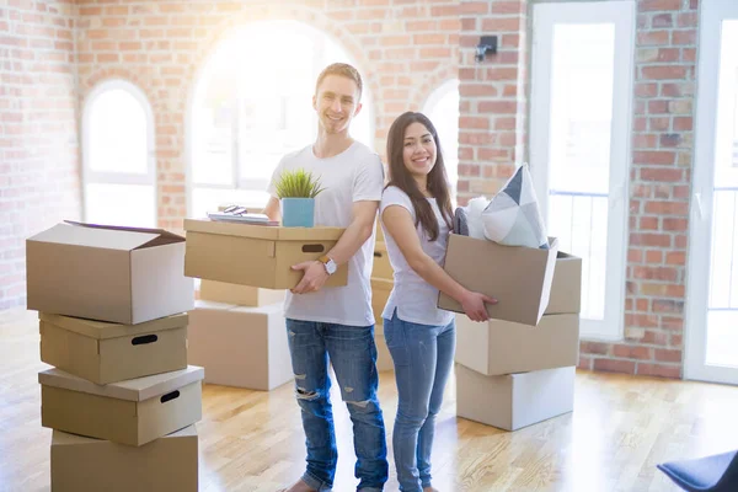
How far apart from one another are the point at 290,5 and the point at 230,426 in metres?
3.18

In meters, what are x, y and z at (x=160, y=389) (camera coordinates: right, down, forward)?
(-0.70, 0.48, 3.08)

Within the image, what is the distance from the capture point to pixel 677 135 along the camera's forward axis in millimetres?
4691

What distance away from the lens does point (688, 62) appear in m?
4.61

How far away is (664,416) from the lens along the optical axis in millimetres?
4227

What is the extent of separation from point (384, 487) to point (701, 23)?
2.82 meters

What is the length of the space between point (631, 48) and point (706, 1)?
412 millimetres

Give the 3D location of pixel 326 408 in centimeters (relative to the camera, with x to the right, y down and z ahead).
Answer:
(-15, 56, 319)

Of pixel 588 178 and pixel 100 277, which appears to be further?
pixel 588 178

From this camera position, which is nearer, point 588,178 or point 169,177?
point 588,178

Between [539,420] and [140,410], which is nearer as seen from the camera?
[140,410]

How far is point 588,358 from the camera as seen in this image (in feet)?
16.4

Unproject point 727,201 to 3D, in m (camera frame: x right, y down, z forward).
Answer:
(1.83, -0.23, 4.71)

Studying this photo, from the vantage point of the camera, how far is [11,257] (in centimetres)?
643

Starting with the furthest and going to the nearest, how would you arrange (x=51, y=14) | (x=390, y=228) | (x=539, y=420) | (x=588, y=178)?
(x=51, y=14)
(x=588, y=178)
(x=539, y=420)
(x=390, y=228)

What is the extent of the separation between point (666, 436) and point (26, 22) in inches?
195

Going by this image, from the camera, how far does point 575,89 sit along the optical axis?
191 inches

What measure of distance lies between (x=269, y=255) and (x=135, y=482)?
36.9 inches

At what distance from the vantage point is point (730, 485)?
215 cm

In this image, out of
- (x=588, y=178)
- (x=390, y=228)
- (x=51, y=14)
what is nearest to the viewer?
(x=390, y=228)

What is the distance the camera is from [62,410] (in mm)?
3176

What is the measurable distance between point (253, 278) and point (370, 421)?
24.3 inches

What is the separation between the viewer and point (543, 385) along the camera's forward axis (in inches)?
163
